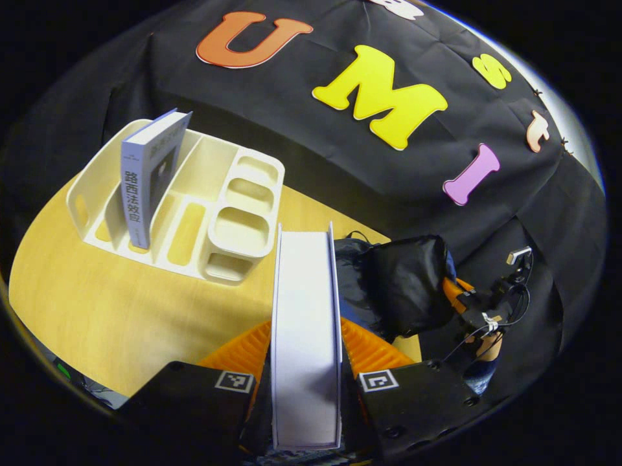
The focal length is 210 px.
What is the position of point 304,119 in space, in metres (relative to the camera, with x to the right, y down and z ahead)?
(-0.015, -0.376, 0.514)

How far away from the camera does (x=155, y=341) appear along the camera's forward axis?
0.700 ft

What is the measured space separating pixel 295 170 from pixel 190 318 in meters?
0.564

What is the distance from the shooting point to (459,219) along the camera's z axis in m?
0.688

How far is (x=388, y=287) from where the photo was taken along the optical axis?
0.452 m

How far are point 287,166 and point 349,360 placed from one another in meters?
0.642

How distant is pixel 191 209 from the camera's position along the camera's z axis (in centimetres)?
41.3

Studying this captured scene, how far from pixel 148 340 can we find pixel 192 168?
38.5 cm

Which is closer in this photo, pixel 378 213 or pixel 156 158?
pixel 156 158

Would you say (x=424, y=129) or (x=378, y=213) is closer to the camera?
(x=424, y=129)

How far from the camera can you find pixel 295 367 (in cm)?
8.3

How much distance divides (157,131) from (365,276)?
567mm

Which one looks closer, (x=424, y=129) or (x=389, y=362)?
(x=389, y=362)

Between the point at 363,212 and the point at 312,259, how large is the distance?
684 millimetres

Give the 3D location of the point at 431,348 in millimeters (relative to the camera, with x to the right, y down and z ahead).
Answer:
(809, 859, 974)

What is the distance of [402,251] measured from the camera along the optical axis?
45.1 cm

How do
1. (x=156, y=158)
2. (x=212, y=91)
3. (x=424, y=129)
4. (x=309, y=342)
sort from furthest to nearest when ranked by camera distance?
(x=424, y=129), (x=212, y=91), (x=156, y=158), (x=309, y=342)

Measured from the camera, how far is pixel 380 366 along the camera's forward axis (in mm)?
71

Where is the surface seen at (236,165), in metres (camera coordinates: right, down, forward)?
(-0.139, -0.144, 0.347)

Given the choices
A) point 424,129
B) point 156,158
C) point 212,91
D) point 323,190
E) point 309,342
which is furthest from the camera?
point 323,190

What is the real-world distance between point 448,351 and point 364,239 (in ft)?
3.427

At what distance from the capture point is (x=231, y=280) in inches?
13.67

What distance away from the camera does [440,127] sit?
1.555ft
